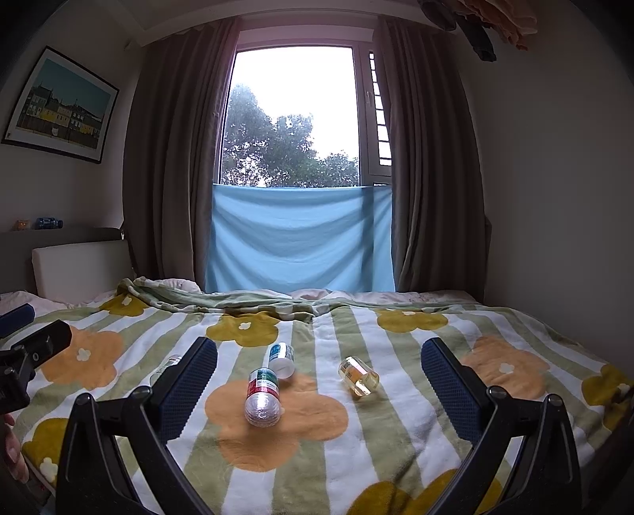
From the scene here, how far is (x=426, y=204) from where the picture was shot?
1.129 m

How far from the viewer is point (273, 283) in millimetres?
1357

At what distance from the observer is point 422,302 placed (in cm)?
100.9

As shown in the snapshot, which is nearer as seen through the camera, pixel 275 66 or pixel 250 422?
pixel 250 422

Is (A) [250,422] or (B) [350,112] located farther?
(B) [350,112]

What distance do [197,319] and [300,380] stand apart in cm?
48.4

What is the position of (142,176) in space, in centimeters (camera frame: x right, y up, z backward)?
(-98.7, 53.0, -102.6)

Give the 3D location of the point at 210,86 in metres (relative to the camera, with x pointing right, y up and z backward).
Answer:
(-0.615, 1.052, -0.986)

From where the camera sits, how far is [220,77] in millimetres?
983

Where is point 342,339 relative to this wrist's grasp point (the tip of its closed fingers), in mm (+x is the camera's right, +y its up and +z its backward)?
(68, -159, -549)

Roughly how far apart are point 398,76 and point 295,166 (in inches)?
33.51

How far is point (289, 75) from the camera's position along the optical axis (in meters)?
1.212

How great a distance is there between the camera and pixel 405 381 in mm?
477

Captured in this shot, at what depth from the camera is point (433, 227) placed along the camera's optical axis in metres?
1.175

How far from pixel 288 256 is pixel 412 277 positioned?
2.230ft

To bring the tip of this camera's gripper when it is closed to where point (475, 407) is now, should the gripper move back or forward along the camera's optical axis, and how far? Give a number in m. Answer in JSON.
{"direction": "back", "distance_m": 0.069}

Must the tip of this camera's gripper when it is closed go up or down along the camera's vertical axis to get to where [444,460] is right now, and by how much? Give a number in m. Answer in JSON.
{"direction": "down", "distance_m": 0.247}

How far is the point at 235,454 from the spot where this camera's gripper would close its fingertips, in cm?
31.9

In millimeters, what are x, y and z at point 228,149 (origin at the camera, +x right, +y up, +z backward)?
(-539, 732, -1269)

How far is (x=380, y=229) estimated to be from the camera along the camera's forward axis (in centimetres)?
135.6

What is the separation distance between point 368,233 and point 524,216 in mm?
873

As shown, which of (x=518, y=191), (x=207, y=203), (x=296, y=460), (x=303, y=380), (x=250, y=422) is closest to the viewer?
(x=296, y=460)

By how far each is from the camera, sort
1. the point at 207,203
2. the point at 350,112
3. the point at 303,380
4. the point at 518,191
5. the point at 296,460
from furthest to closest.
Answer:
1. the point at 350,112
2. the point at 207,203
3. the point at 518,191
4. the point at 303,380
5. the point at 296,460

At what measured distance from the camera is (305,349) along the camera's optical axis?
0.648 meters

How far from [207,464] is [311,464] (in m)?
0.158

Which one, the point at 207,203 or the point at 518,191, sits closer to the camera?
the point at 518,191

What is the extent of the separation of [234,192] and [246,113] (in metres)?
0.536
